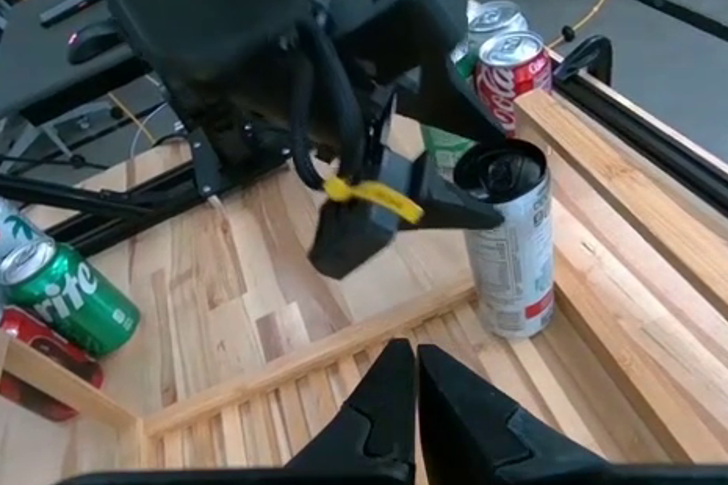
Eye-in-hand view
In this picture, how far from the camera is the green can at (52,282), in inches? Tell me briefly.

The estimated depth of the green can at (52,282) from the camera is 17.2in.

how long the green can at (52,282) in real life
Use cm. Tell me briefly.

The physical length of the green can at (52,282) comes to roughly 12.8cm.

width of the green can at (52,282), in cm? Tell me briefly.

To grasp the green can at (52,282), the gripper must open about 6.3cm.

